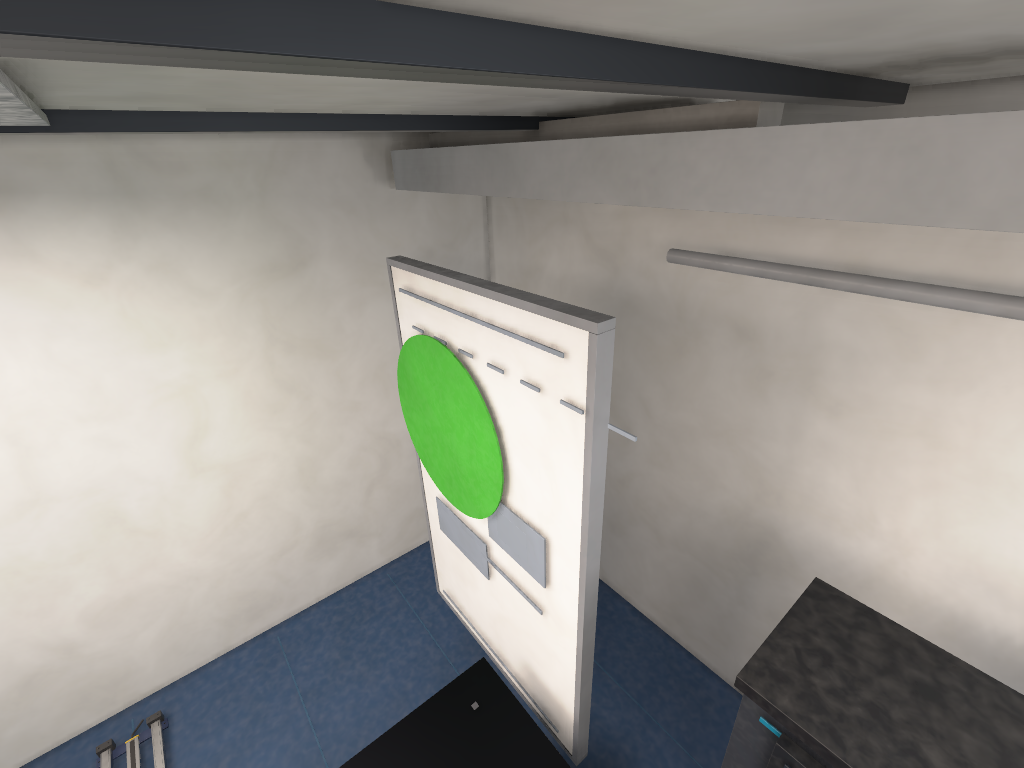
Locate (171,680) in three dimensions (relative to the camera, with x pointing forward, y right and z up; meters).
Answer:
(2.886, -2.105, -1.833)

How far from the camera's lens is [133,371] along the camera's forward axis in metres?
2.26

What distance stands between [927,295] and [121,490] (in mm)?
3455

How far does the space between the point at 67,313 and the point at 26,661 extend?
182.6cm

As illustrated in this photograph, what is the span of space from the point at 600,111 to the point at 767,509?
1.92 metres

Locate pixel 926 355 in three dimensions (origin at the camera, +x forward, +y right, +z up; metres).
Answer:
(1.571, 1.395, 0.096)

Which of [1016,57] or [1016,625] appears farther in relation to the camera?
[1016,625]

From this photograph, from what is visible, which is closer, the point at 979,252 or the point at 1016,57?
the point at 1016,57

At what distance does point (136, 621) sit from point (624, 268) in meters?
3.35

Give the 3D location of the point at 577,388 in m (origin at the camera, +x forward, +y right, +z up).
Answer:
(1.295, 0.182, -0.012)

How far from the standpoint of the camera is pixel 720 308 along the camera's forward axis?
209.2 centimetres

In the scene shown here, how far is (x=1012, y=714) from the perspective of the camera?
3.425ft

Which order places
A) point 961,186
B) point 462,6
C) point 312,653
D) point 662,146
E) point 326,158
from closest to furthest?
point 462,6, point 961,186, point 662,146, point 326,158, point 312,653

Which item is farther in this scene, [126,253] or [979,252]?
[126,253]

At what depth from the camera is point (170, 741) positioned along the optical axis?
2598 mm

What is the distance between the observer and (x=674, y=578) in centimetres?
285.3

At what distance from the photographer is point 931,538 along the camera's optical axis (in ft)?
5.65

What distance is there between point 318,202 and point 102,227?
36.79 inches

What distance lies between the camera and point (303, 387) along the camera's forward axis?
2804 mm

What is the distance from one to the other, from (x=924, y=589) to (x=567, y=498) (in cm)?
149.7

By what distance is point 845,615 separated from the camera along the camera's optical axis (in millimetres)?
1276

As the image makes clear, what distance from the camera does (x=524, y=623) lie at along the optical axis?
2.05 metres

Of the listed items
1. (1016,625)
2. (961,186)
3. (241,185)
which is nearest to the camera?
(961,186)
